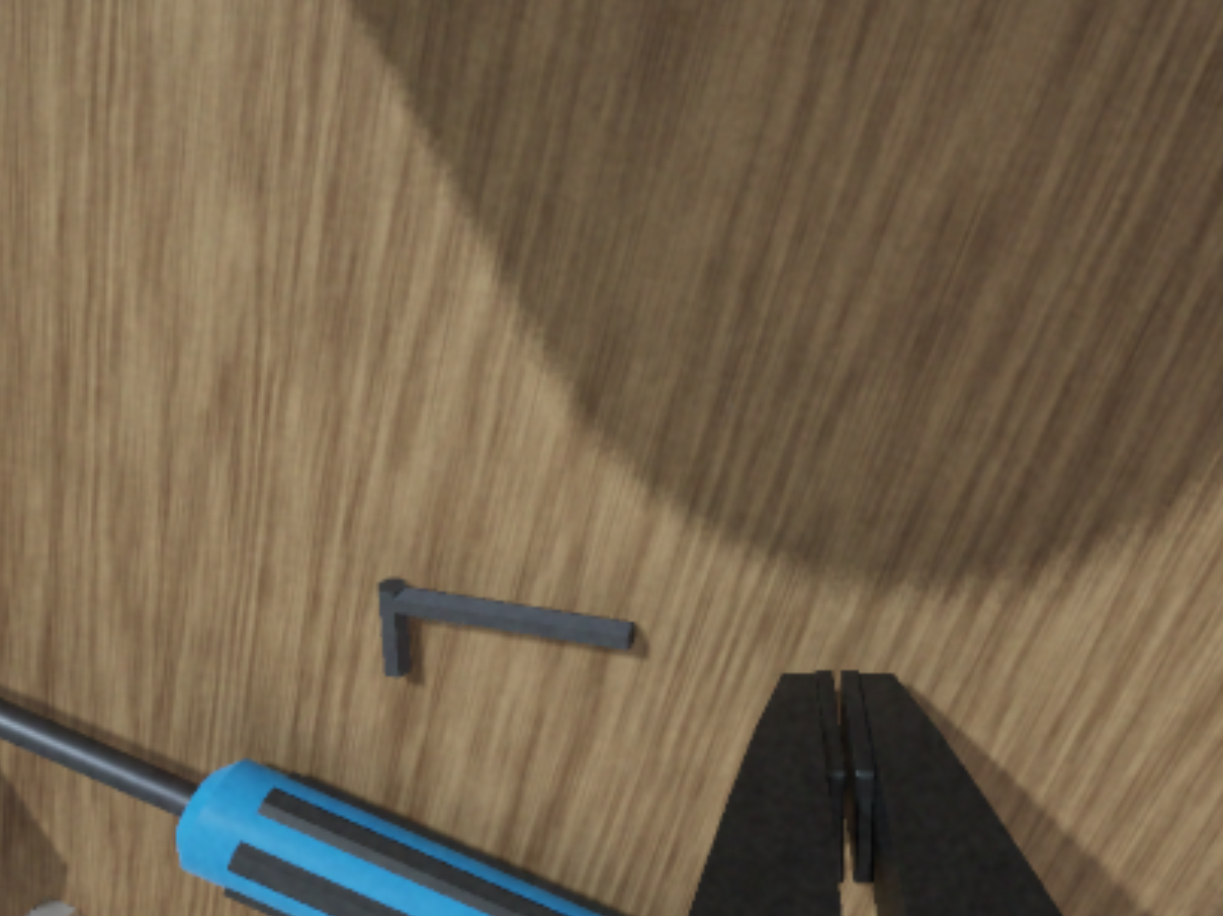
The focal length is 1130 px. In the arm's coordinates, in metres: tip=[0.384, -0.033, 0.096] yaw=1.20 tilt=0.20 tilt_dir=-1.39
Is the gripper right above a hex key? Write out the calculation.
Hex key: pixel (484, 617)
Where the gripper would land: (839, 693)
Error right in the picture ≈ -0.049 m
Error up in the picture ≈ 0.009 m
Picture right, in the arm's axes = (cos(yaw), sin(yaw)) = (cos(1.20), sin(1.20)) = (0.362, 0.932)
Picture up, in the arm's axes = (-sin(yaw), cos(yaw)) = (-0.932, 0.362)
Move = error right · picture right + error up · picture up = -0.049 · (0.362, 0.932) + 0.009 · (-0.932, 0.362) = (-0.026, -0.042) m
New position = tip + move = (0.384, -0.033) + (-0.026, -0.042) = (0.358, -0.075) m
Length of the move = √((-0.026)² + (-0.042)²) = 0.049 m
Lined up (within 0.02 m)? 0.049 ≥ 0.02, so no
